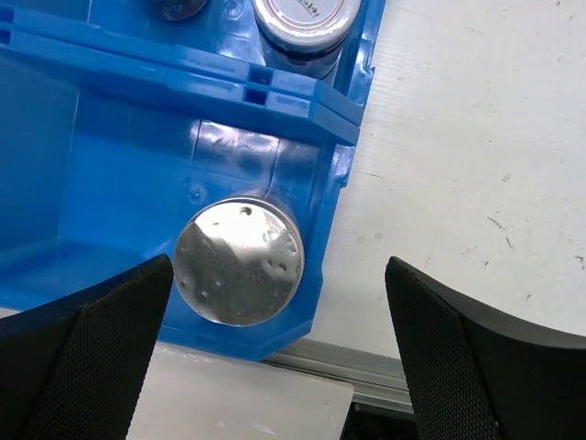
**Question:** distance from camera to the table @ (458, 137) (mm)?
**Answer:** 299 millimetres

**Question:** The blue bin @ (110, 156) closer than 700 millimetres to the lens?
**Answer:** Yes

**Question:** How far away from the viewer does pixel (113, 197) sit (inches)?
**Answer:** 11.9 inches

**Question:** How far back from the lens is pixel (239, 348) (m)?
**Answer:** 0.207 metres

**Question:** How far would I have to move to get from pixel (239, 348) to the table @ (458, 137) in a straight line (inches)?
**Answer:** 9.5 inches

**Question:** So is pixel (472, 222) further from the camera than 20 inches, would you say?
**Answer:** No

